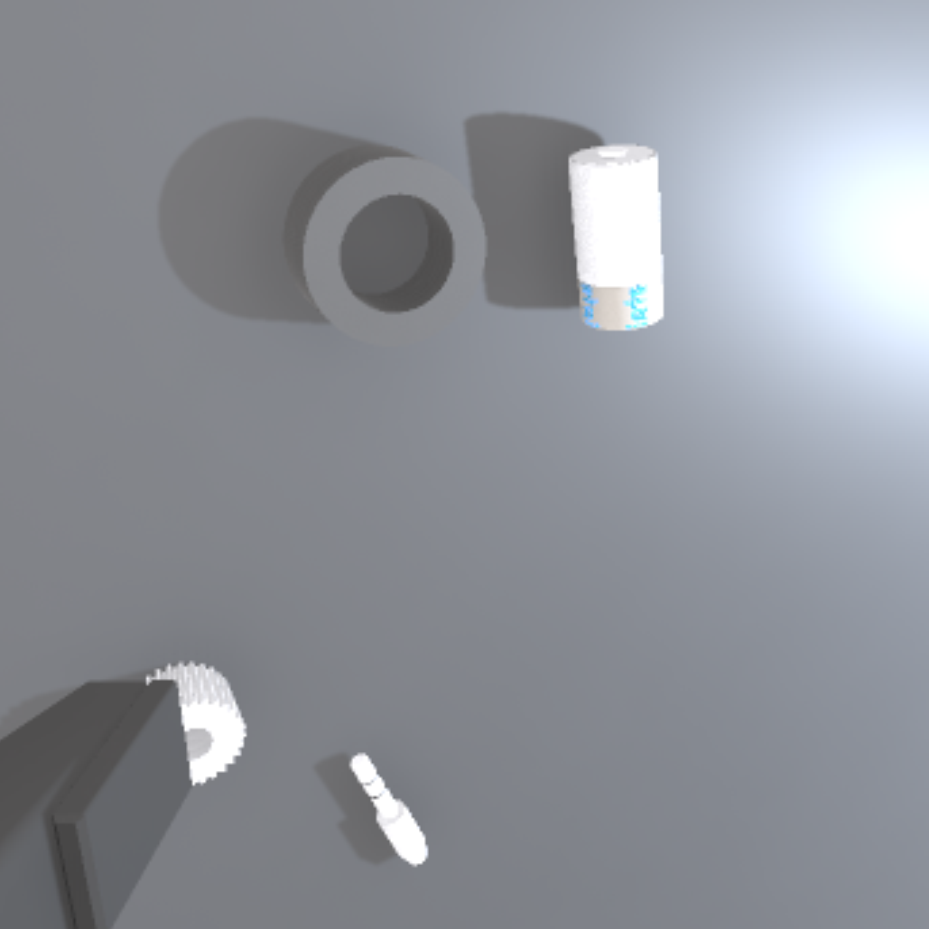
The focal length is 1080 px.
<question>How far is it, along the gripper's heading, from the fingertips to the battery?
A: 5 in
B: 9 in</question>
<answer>B</answer>
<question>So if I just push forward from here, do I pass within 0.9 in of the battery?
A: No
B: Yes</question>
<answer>B</answer>
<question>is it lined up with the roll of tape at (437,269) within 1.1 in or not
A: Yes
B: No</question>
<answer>B</answer>
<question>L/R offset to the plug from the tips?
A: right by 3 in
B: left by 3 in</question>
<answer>B</answer>
